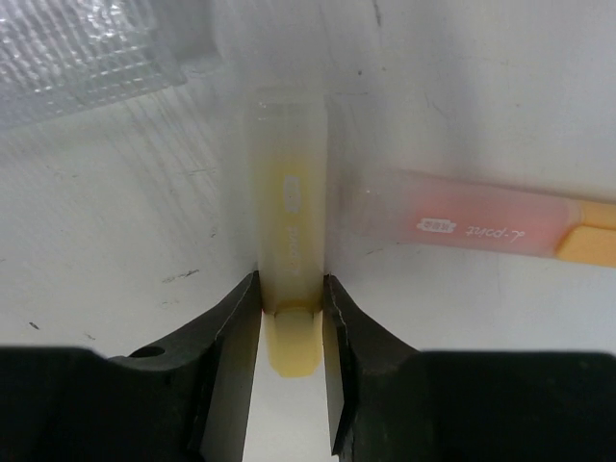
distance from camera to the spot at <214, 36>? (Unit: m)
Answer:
The depth is 0.095 m.
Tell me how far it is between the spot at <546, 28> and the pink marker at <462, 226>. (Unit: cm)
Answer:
About 6.2 cm apart.
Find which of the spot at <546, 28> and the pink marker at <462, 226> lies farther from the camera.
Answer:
The pink marker at <462, 226> is further away.
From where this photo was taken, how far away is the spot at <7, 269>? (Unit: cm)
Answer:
13.6 cm.
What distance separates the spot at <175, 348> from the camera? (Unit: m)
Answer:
Approximately 0.072 m.
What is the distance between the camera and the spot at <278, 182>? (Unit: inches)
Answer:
It's roughly 4.4 in from the lens.
